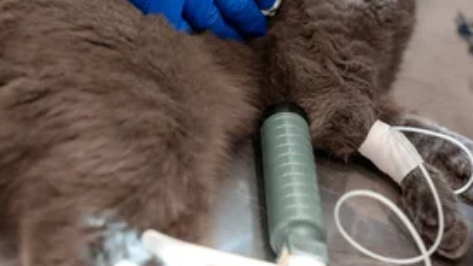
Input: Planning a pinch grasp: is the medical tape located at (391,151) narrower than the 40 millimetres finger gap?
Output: yes
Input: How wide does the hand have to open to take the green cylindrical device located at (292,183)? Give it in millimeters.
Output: Best guess: 31 millimetres.
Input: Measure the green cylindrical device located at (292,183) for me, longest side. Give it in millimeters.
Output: It measures roughly 89 millimetres.
